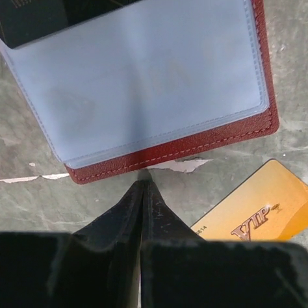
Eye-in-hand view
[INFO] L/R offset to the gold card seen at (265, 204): right: 67 millimetres
